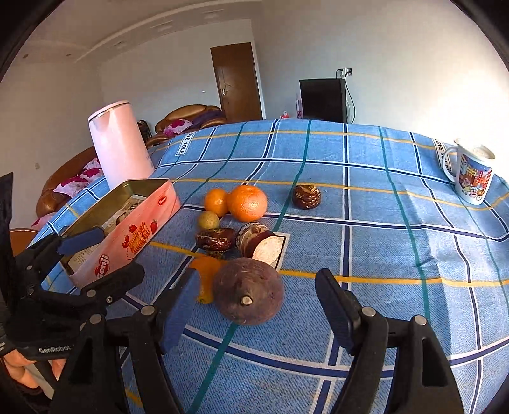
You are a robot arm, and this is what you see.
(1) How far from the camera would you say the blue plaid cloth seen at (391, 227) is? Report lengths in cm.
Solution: 18.3 cm
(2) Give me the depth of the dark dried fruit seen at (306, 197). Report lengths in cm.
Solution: 22.8 cm
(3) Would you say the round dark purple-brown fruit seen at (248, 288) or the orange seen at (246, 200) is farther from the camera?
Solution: The orange
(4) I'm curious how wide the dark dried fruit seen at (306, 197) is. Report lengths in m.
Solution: 0.036 m
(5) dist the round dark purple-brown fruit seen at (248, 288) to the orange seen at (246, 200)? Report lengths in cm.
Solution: 12.1 cm
